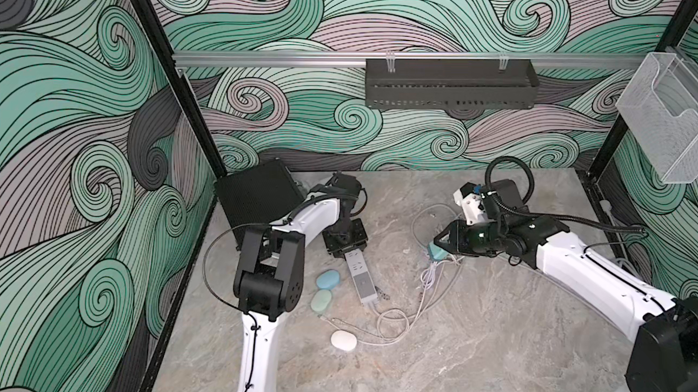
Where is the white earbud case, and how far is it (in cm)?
(344, 339), 87.8 cm
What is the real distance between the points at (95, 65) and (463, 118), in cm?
86.5
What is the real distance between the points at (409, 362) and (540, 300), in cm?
36.0
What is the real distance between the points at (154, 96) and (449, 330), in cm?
88.8
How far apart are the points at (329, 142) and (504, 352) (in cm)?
75.6
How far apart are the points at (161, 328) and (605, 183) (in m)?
1.313
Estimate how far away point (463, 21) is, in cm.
91.7
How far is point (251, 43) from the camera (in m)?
0.964
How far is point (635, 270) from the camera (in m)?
1.052
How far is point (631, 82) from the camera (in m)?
0.939
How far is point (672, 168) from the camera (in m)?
0.801
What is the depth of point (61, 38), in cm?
67.2
